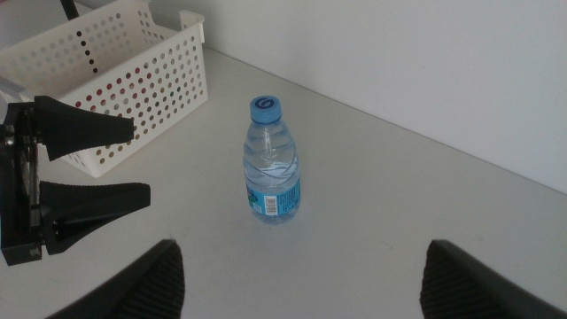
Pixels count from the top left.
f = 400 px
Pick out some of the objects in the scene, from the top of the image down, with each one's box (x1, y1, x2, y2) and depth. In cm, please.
1. white plastic basket: [0, 0, 208, 177], 70.2 cm
2. clear plastic water bottle: [243, 96, 300, 224], 42.8 cm

